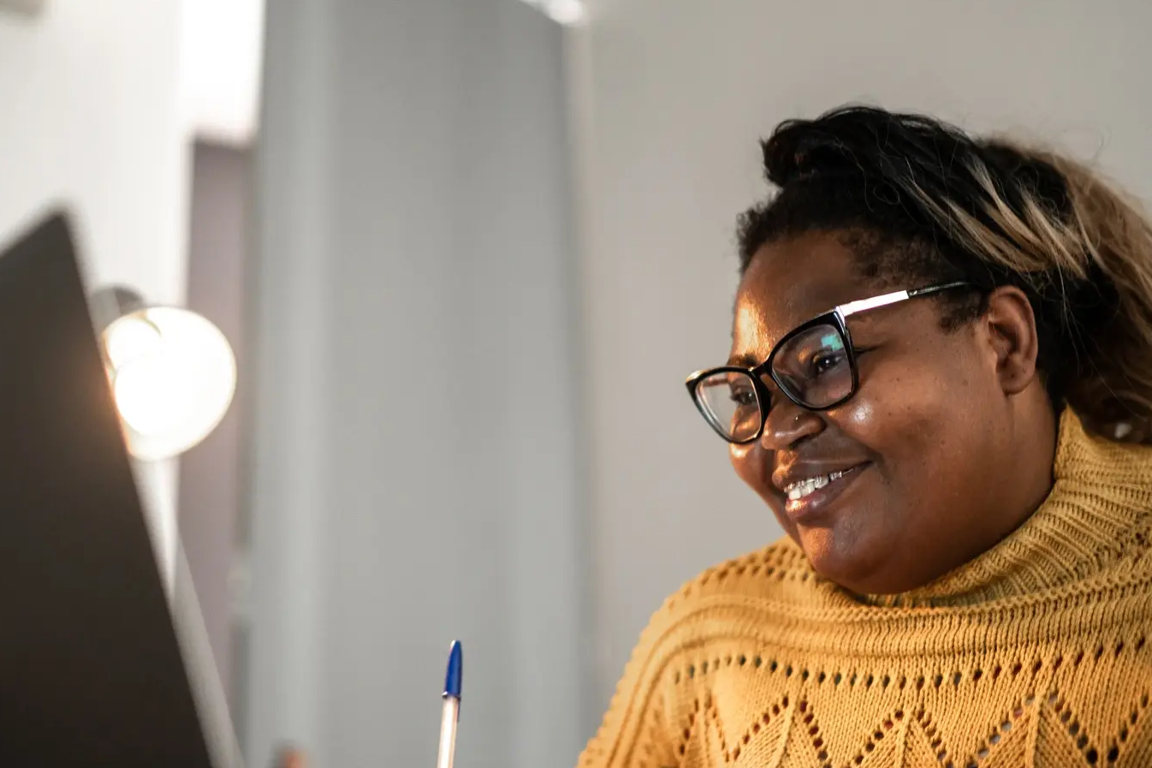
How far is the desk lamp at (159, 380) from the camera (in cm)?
171.6
